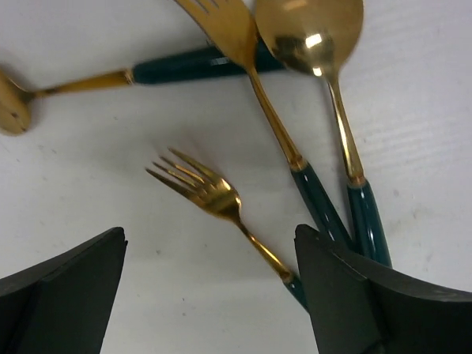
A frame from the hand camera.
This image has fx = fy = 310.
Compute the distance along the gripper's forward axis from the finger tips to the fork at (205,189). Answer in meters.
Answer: It's 0.031m.
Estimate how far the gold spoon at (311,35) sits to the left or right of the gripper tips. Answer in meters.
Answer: For the gold spoon at (311,35): 0.040m to the right.
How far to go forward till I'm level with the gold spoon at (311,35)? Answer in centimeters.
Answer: That'd be 4.2cm.
